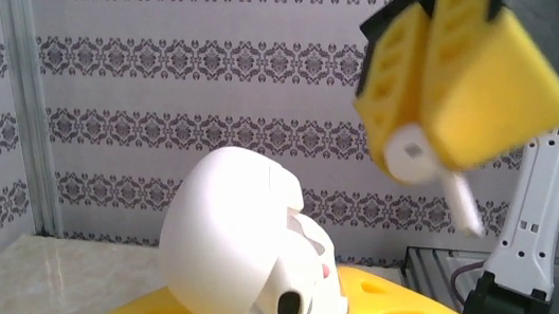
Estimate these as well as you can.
[request] Would you say the lid near [224, 227] is wider than 4 cm?
[reply] Nope.
[request] Give the true size of the lid near [224, 227] along its longest axis. Report lengths in cm. Leave out the unit.
[reply] 2.9
